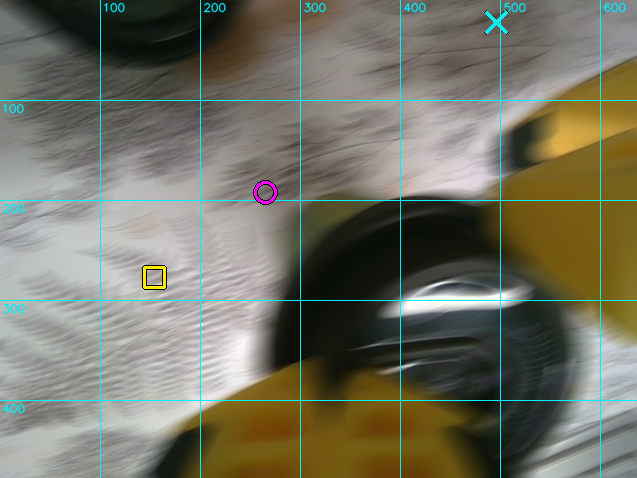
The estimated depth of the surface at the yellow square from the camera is nineteen centimetres.
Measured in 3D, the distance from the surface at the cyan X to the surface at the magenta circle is fourteen centimetres.
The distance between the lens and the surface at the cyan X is nineteen centimetres.
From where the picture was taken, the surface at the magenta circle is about nineteen centimetres away.
